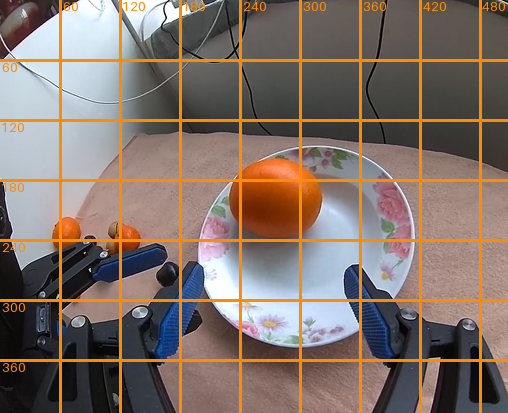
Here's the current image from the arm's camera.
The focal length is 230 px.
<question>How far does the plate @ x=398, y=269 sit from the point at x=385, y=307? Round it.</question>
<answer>around 3 inches</answer>
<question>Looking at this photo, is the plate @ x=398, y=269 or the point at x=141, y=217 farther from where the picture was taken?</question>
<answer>the point at x=141, y=217</answer>
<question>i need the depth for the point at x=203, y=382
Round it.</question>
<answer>around 6 inches</answer>
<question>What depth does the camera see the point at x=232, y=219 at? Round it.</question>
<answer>around 9 inches</answer>
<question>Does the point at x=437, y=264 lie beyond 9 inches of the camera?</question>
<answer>no</answer>
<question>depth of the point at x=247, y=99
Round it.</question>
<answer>around 17 inches</answer>
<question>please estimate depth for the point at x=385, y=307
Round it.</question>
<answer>around 3 inches</answer>
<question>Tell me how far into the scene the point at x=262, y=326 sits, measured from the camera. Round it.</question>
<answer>around 6 inches</answer>
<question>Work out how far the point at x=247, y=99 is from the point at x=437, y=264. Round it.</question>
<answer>around 17 inches</answer>
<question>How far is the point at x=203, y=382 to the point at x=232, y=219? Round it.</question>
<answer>around 6 inches</answer>
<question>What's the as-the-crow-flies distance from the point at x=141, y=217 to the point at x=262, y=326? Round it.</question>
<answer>around 10 inches</answer>
